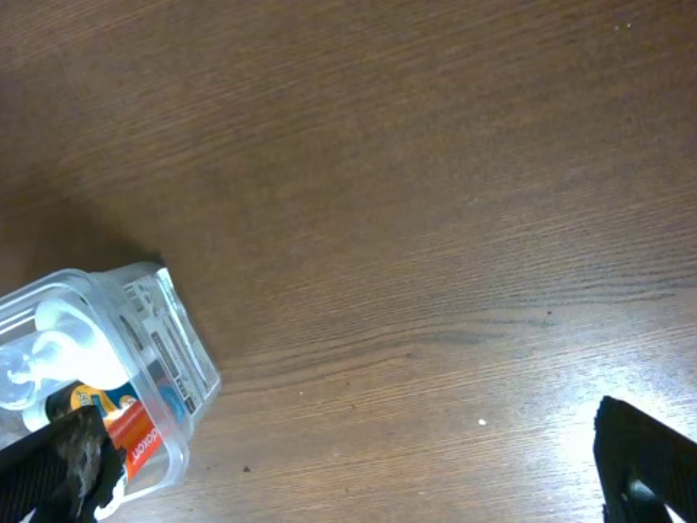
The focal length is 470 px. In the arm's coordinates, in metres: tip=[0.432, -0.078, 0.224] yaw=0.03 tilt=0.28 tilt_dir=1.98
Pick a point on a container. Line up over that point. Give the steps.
Container: pixel (90, 326)
Spot straight below the gripper: (371, 256)
Offset right in the image ≈ -0.143 m
Offset up in the image ≈ -0.025 m
Image right, in the arm's axes = (cos(yaw), sin(yaw)) = (cos(0.03), sin(0.03)) = (1.000, 0.030)
Image up, in the arm's axes = (-sin(yaw), cos(yaw)) = (-0.030, 1.000)
Move = offset right * image right + offset up * image up = -0.143 * (1.000, 0.030) + (-0.025) * (-0.030, 1.000) = (-0.142, -0.029) m
Goal = tip + move = (0.432, -0.078) + (-0.142, -0.029) = (0.290, -0.107) m
Distance to move = sqrt((-0.142)^2 + (-0.029)^2) = 0.145 m
Lined up before moving (within 0.02 m)? 0.145 >= 0.02, so no
